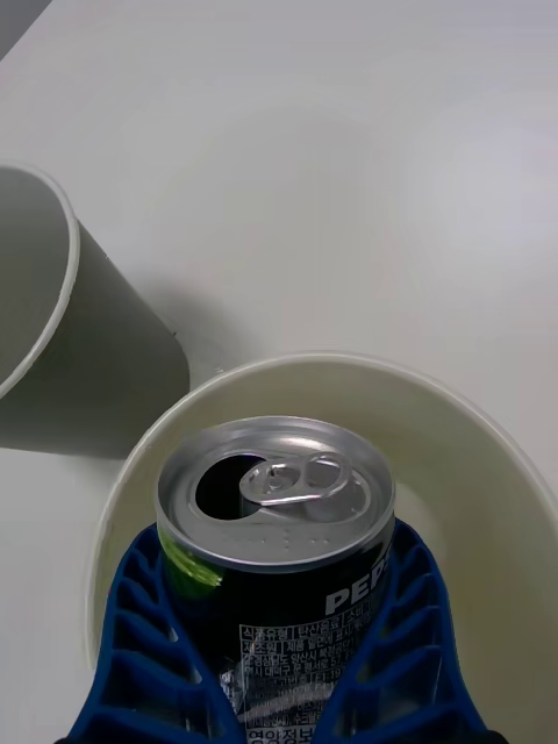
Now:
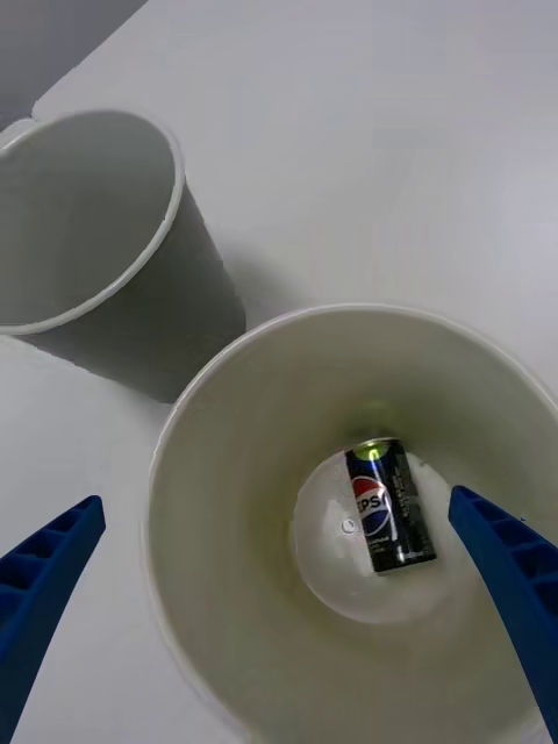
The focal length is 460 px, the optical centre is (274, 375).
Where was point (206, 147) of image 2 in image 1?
[115, 178]
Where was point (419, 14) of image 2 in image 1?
[311, 13]
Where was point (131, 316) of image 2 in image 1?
[50, 393]
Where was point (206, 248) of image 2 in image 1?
[123, 299]
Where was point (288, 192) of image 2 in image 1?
[208, 214]
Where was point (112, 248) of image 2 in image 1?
[27, 307]
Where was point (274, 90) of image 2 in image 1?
[177, 108]
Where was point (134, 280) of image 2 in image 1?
[42, 358]
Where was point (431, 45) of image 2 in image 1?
[329, 43]
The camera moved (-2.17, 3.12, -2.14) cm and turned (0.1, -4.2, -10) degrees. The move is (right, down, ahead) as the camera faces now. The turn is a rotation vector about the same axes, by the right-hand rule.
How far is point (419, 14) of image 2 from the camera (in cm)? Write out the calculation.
Same point in image 1: (311, 13)
Lens distortion: too large to triangulate
Depth ≈ 63.8 cm
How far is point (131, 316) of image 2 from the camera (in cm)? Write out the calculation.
Same point in image 1: (50, 393)
Lens distortion: small
With the camera's turn undone = (50, 393) rotated by (-0.1, 4.2, 10) degrees = (90, 358)
Disparity in y = 358 − 316 = 42 px
Pixels from centre = 358 − 375 = -17 px
Depth = (focal length × move down − pixels from centre × move ahead) / disparity = (460 × 3.12 − (-17) × (-2.14)) / 42 = (1435.2 − 36.38) / 42 = 1398.82 / 42 = 33.3 cm
